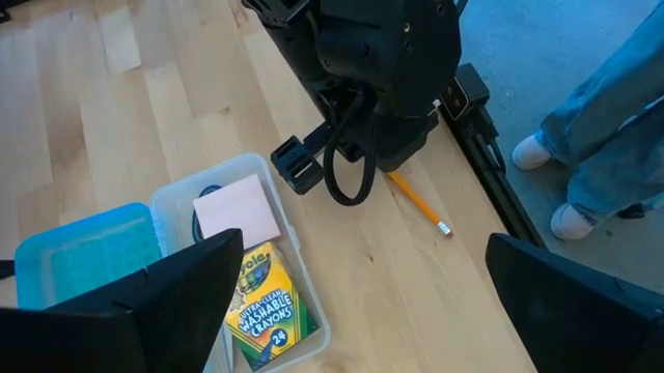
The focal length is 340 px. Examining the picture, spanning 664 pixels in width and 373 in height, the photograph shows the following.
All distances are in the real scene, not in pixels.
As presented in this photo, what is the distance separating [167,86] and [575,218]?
1.122 meters

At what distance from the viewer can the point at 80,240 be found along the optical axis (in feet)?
1.211

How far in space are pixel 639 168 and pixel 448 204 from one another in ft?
2.514

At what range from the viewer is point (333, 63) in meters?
0.199

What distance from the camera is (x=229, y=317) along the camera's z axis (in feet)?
1.032

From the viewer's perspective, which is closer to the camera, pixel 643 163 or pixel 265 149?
pixel 265 149

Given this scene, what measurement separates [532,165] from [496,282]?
1193mm

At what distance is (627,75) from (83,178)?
3.375ft

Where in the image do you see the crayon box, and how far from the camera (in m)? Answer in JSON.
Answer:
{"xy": [265, 311], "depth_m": 0.315}

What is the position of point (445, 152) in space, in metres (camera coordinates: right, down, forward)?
(0.128, -0.043, 0.388)

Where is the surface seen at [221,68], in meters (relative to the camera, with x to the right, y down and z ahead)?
(-0.151, -0.162, 0.446)

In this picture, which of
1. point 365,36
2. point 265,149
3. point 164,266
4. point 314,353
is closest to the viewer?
point 164,266

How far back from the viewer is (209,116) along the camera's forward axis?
1.397 ft

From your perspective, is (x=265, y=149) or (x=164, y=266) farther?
(x=265, y=149)

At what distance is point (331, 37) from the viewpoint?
190 millimetres

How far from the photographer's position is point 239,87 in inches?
17.15

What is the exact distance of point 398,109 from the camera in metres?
0.194

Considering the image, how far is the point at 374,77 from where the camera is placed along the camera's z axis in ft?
0.590
